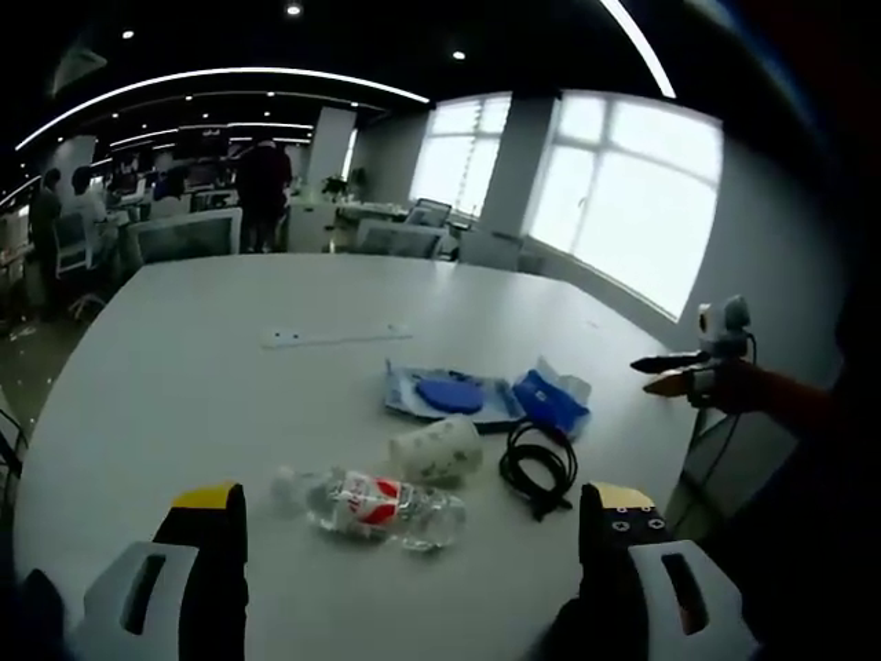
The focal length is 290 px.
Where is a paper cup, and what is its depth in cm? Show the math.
Position in the image: (442, 450)
Edge pixels: (397, 467), (479, 438)
Apparent size = √((479 − 397)² + (467 − 438)²) = 87 px
True size ≈ 9.2 cm
Distance = focal length × true size / apparent size = 290 × 9.2 / 87 = 30.7 cm
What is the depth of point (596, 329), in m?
0.90
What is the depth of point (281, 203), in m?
2.26
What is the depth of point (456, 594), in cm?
20.2
